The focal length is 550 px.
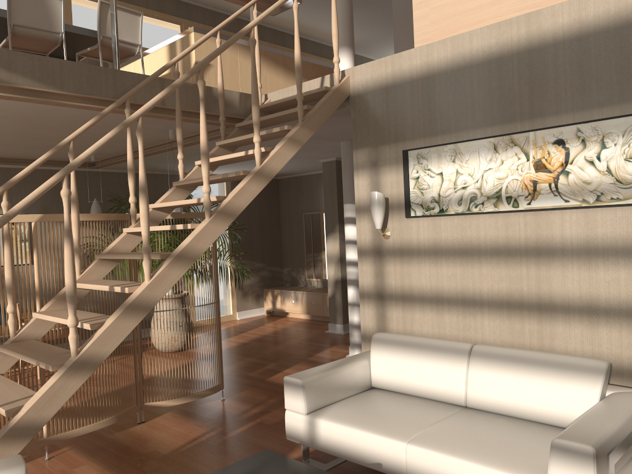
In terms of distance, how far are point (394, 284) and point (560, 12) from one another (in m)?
2.06

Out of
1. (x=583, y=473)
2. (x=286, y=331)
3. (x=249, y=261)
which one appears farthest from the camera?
(x=249, y=261)

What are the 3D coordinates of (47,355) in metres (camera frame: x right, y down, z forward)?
(-1.45, 0.64, 2.96)

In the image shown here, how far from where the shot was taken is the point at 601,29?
3.02 meters

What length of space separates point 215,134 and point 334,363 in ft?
9.36

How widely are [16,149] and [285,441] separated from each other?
177 inches

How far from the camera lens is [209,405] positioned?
4655 millimetres

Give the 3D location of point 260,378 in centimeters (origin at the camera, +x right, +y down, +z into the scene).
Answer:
(-55, 140, 541)

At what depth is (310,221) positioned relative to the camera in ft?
30.5

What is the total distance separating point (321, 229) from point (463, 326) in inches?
220

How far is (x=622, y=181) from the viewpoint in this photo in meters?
2.97

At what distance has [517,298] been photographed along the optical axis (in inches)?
135

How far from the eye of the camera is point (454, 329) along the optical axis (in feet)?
12.3

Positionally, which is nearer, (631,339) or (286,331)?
(631,339)

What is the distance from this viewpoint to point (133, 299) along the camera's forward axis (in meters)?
2.95

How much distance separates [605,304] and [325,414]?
1698mm

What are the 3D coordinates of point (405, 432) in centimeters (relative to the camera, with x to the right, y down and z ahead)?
(46, 101, 281)

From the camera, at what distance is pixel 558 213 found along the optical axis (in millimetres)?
3225

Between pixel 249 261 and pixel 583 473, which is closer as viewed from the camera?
pixel 583 473

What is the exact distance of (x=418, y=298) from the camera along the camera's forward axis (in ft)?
12.9

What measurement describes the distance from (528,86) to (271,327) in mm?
5755

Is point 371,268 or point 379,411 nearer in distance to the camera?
point 379,411

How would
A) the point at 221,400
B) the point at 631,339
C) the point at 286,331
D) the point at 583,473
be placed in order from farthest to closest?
the point at 286,331 → the point at 221,400 → the point at 631,339 → the point at 583,473
